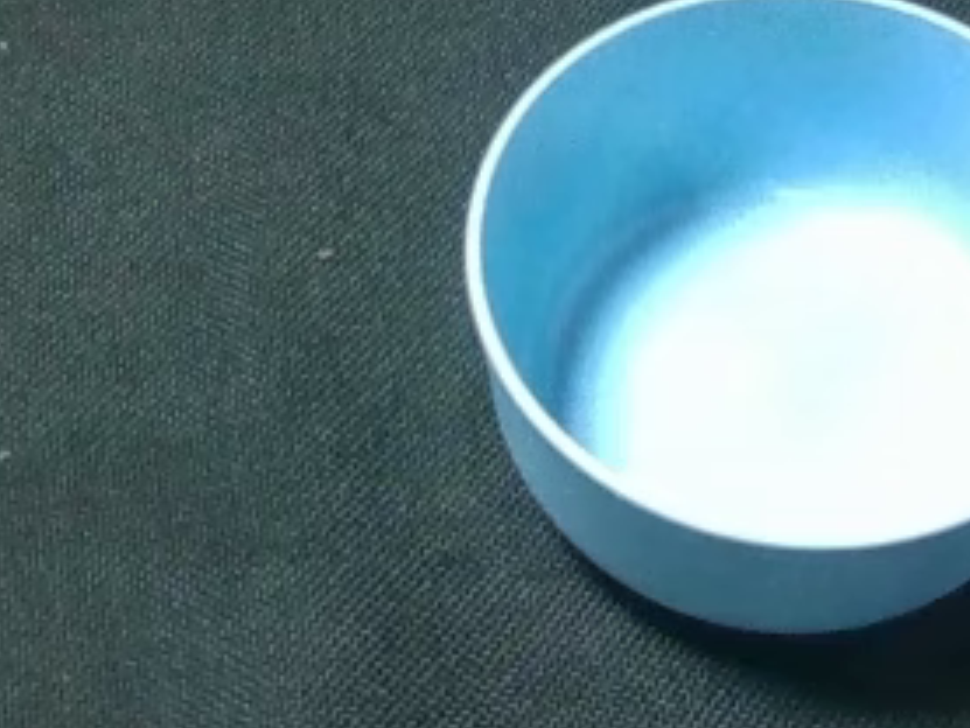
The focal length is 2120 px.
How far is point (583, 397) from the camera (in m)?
0.399
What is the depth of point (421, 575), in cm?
38.4
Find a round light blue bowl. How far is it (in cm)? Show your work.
Position in the image: (803, 250)
Edge pixels: (600, 563), (969, 30)
Size in pixels = √((969 - 600)² + (563 - 30)²) = 648 px
Actual size ≈ 11.5 cm
Distance from the camera = focal length · actual size / size in pixels = 2120 · 11.5 / 648 = 37.6 cm
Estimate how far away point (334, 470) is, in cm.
39.4
